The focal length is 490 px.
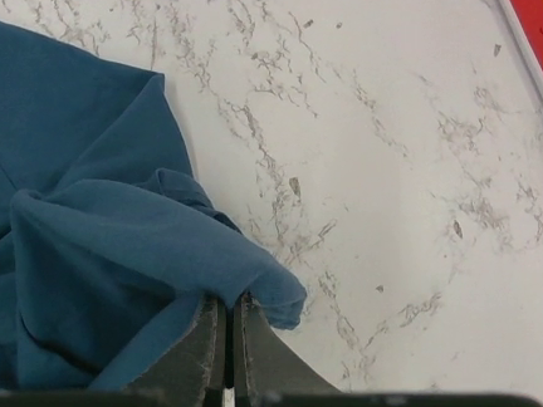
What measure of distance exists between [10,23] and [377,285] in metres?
0.337

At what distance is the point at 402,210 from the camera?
1.241 ft

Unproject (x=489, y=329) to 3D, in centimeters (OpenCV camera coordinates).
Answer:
(15.7, 9.2, 36.0)

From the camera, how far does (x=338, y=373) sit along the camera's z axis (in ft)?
1.076

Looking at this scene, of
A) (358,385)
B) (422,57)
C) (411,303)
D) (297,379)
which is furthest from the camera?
(422,57)

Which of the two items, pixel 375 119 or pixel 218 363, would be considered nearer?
pixel 218 363

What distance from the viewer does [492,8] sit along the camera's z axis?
1.521ft

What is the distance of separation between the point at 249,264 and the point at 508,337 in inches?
11.29

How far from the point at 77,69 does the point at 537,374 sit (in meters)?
0.396

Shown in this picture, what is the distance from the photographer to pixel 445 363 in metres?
0.345

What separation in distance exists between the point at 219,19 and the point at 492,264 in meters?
0.286

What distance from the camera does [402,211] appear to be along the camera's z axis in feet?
1.241

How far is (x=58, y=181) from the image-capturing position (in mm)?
322

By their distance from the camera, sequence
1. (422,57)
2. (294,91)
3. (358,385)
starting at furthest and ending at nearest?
(422,57) > (294,91) > (358,385)

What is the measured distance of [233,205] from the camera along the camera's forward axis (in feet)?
1.159

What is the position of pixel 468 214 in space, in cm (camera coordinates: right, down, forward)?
(15.1, 0.9, 38.8)

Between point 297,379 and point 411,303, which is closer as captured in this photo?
point 297,379

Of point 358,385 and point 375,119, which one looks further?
point 375,119

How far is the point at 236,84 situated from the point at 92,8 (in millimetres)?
129

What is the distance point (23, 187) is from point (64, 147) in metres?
0.039

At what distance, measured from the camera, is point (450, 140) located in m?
0.408

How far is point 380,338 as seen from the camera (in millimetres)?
342

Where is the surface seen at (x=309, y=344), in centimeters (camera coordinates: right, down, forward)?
(2.6, 9.6, 33.1)
